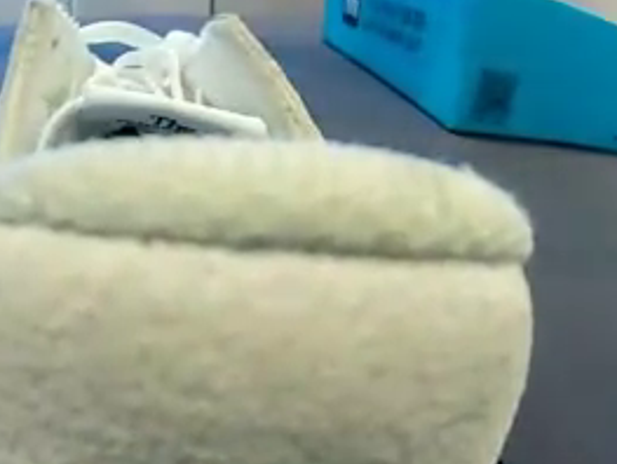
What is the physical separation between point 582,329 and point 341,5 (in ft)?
1.752

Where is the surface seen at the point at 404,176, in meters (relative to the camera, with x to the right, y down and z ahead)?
(0.010, -0.006, 0.050)

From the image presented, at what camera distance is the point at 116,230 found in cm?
4.5

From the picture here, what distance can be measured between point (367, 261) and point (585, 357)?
20.4 cm

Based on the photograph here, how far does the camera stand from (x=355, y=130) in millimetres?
387

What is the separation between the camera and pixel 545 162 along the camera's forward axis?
40.7 cm

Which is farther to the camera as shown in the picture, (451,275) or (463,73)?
(463,73)

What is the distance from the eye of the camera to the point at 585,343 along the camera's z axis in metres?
0.208

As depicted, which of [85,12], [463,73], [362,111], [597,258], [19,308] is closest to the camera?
[19,308]

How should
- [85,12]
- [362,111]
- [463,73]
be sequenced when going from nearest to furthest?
[463,73]
[362,111]
[85,12]

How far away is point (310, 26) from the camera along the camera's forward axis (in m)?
0.805

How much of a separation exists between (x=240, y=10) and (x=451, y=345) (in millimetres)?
1915

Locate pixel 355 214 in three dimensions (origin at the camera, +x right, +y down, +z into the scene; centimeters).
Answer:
(0.5, -0.2, 4.8)

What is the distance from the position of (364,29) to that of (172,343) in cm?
58.4

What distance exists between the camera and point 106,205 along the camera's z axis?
0.145 feet

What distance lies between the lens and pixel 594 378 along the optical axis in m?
0.189

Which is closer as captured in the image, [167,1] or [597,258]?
[597,258]

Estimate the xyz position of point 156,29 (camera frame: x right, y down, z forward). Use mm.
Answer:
(-217, -313, 683)

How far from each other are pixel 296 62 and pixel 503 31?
258 mm

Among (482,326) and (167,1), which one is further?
(167,1)

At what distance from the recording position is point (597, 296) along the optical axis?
244 mm

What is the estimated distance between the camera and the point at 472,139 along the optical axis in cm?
41.5
